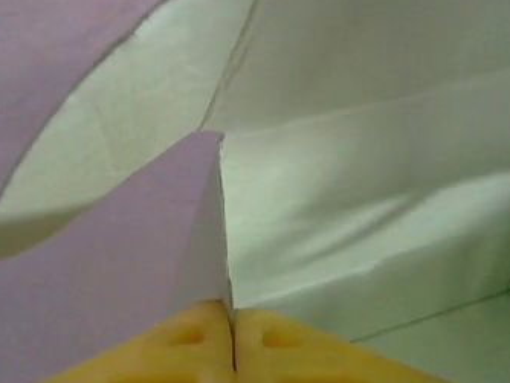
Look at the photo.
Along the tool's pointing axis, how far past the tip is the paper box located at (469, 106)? 3.8 cm
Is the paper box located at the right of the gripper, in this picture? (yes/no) Yes
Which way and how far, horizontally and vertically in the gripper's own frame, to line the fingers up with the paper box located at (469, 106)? Right by 4.6 cm, then up by 2.3 cm
